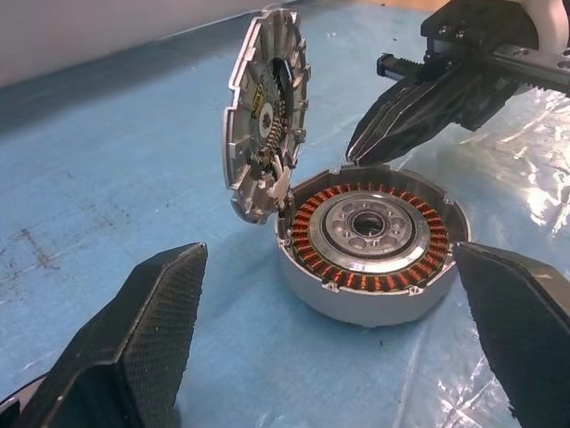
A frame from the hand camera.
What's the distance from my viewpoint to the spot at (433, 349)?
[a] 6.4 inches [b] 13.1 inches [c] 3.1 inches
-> a
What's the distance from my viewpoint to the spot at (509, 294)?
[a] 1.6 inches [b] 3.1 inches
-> b
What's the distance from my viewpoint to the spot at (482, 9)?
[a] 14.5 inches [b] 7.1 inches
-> b
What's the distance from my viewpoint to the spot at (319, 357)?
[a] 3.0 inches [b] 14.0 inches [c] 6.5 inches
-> c
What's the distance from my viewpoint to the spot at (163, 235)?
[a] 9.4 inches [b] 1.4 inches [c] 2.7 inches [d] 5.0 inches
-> a
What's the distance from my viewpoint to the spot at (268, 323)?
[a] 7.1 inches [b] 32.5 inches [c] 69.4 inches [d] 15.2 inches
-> a
